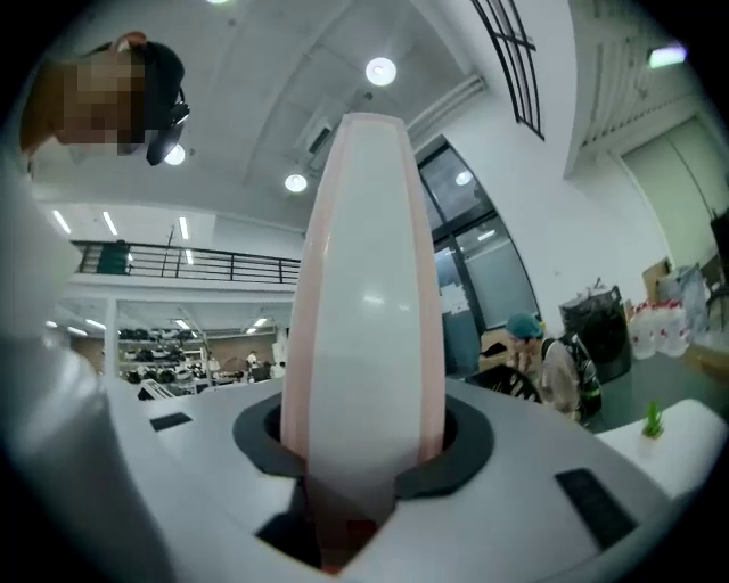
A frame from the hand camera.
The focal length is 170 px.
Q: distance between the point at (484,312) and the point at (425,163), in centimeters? 344.9 cm
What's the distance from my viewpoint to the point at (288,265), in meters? 4.742 m
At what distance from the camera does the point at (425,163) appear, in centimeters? 337.0 cm
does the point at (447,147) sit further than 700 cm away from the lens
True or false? False
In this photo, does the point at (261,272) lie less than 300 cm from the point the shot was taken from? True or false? False
